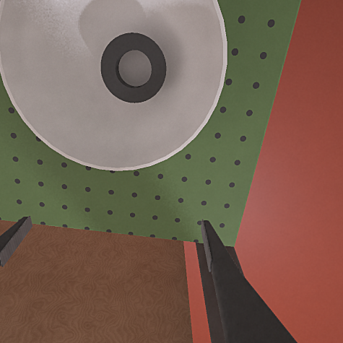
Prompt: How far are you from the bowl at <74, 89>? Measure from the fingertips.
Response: Looks like 173 mm.

